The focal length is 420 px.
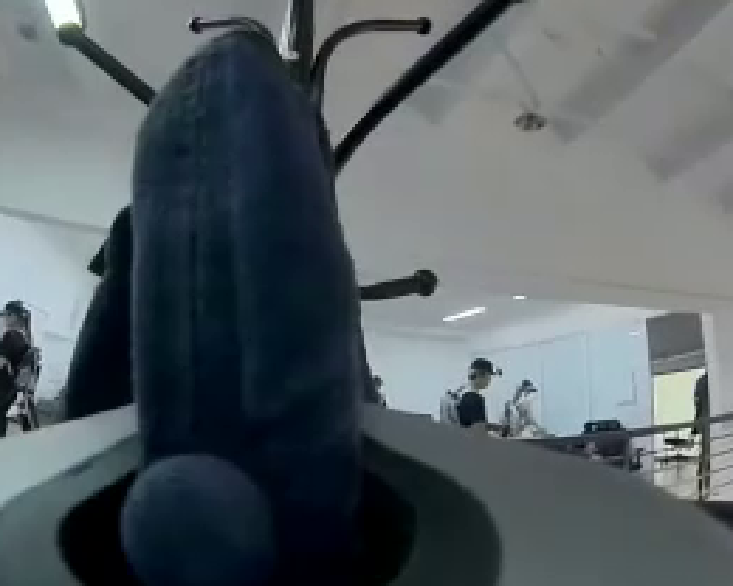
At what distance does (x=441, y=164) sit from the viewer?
3667 millimetres

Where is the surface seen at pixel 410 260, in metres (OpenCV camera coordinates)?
(0.357, -0.257, 3.563)

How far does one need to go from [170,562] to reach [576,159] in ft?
14.646

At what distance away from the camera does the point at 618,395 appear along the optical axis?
4.815 meters

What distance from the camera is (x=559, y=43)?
8.380 feet

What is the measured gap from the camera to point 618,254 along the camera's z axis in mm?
3962

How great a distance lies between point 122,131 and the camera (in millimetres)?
2723

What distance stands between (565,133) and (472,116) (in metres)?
0.896

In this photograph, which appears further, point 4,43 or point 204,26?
point 4,43

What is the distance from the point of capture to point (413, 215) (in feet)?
11.726

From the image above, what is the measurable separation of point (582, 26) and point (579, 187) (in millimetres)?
1704

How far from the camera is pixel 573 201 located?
3.870 m

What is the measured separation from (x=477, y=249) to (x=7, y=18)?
13.333 feet

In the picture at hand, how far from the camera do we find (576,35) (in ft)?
8.134

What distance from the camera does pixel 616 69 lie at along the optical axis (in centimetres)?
277.8

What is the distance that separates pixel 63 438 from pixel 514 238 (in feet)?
13.116

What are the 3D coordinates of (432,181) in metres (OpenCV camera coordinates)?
(0.588, -0.927, 3.639)

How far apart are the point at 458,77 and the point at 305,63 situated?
293.8cm

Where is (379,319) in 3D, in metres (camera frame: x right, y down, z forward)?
(0.135, 0.281, 4.647)
